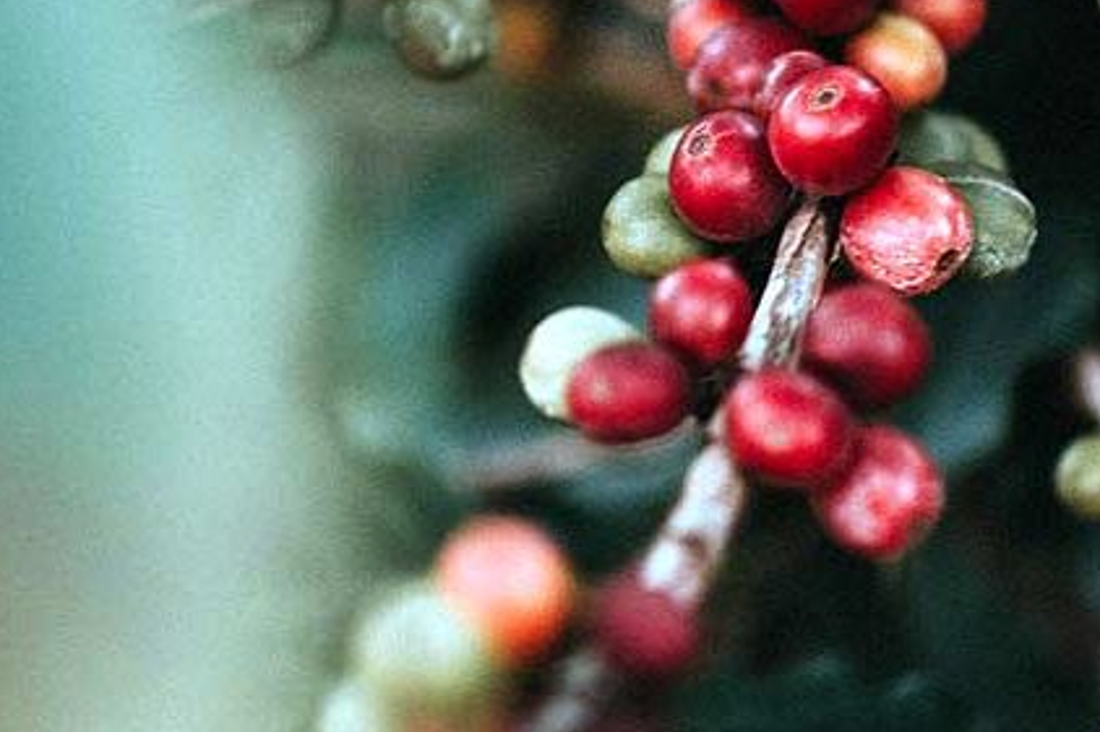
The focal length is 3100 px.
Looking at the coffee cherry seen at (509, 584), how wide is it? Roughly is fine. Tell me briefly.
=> roughly 14 mm
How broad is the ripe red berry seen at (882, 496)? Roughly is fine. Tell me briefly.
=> Around 14 mm across.
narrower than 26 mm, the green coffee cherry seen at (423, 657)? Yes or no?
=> Yes
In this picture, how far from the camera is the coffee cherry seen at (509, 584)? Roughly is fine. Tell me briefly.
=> I'd estimate 299 mm.
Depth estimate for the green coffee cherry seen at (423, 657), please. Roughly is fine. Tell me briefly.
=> Estimated at 294 mm.
